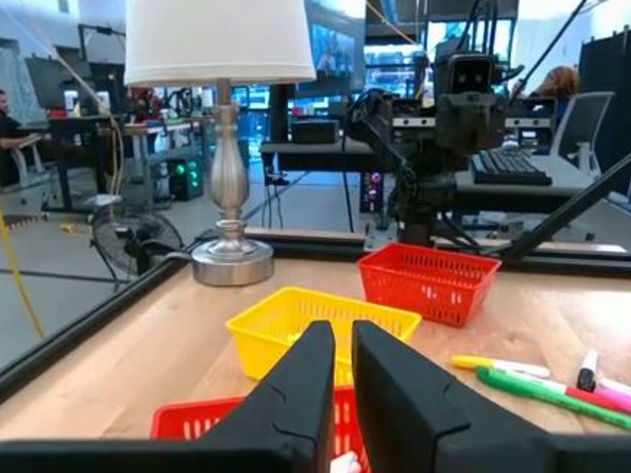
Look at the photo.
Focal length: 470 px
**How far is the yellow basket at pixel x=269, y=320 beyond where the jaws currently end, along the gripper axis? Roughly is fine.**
14 inches

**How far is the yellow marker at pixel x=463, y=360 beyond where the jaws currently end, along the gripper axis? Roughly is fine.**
12 inches

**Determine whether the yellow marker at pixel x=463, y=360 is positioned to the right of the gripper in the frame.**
yes

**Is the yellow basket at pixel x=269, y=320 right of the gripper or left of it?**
left

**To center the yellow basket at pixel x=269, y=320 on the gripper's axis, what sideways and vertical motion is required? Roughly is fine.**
1 inch left / 7 inches down

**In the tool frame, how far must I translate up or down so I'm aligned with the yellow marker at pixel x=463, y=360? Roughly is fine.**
8 inches down

